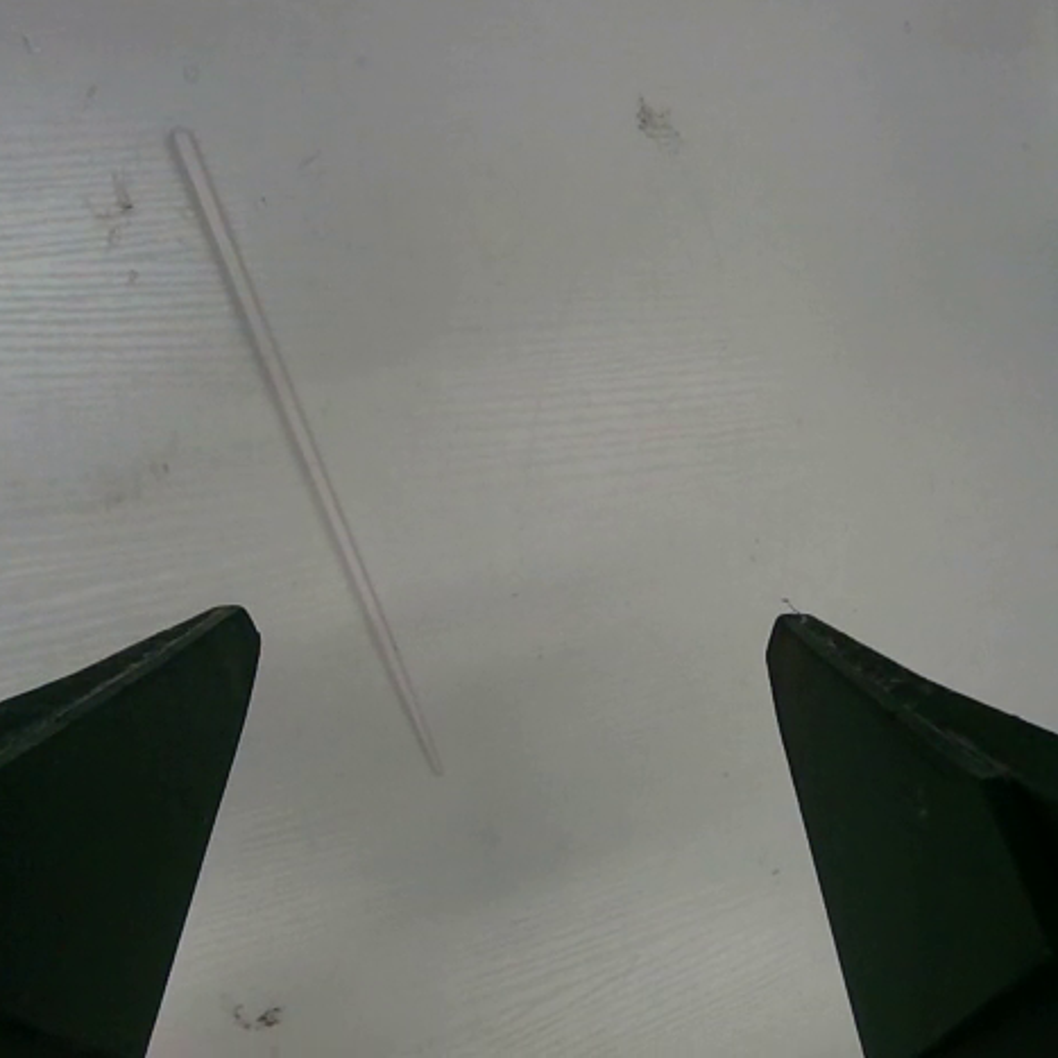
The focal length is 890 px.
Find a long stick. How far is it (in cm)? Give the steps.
Pixel: (184, 146)
Endpoints: (177, 129), (437, 774)
Apparent size = sqrt((437 - 177)^2 + (774 - 129)^2) = 695 px
Actual size: about 23.2 cm
Depth = focal length * actual size / apparent size = 890 * 23.2 / 695 = 29.7 cm
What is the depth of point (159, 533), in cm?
28.1
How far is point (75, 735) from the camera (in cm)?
9.4
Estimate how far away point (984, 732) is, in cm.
9.1
